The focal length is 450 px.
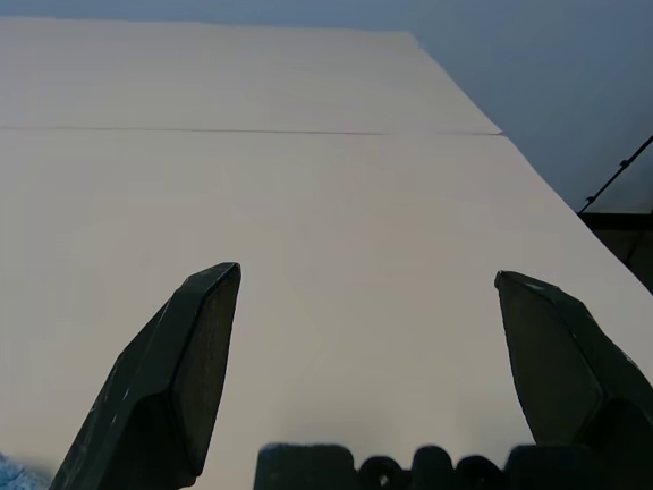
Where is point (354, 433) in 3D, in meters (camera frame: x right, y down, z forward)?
(0.012, 0.082, 0.191)

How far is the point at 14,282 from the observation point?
0.899 feet

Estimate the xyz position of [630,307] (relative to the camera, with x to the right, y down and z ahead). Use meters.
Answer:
(0.181, 0.037, 0.259)

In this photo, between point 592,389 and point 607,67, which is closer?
point 592,389

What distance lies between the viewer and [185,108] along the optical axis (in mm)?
549

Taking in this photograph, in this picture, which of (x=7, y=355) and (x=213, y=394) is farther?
(x=7, y=355)

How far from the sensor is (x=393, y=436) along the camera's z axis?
0.190 metres

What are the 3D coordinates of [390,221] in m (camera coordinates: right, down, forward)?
(0.049, -0.017, 0.338)

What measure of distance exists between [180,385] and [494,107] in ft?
4.461

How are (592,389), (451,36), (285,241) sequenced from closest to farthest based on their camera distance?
(592,389), (285,241), (451,36)

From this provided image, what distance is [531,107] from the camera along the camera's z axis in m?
1.289

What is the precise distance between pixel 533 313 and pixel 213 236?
252 millimetres

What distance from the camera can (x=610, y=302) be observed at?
0.863ft

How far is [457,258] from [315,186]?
0.467ft

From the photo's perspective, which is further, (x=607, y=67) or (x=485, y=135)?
(x=607, y=67)

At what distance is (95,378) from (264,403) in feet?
0.274

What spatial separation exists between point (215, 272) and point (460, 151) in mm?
388

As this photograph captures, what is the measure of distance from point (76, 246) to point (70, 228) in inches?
1.10

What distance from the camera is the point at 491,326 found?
24.7cm

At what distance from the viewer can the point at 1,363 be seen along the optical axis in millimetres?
221

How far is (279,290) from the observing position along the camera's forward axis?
269 mm

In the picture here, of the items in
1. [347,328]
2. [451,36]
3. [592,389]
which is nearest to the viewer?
[592,389]

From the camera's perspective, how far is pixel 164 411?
75mm
